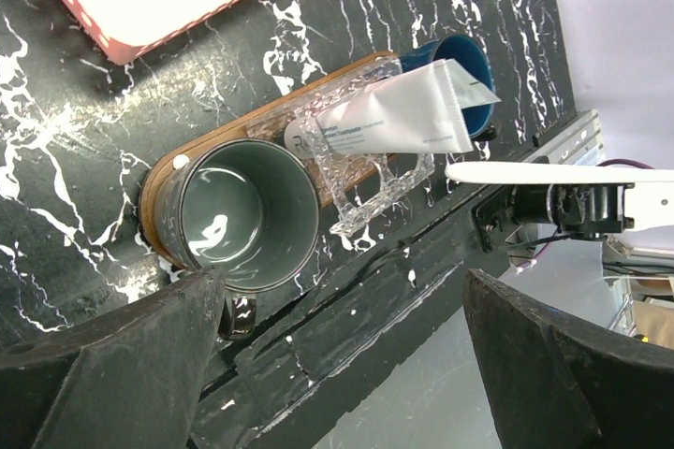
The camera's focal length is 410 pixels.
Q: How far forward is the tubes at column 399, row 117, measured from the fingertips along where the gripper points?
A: approx. 4 in
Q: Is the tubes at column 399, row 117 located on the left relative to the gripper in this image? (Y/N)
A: N
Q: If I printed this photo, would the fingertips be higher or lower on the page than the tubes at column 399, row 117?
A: lower
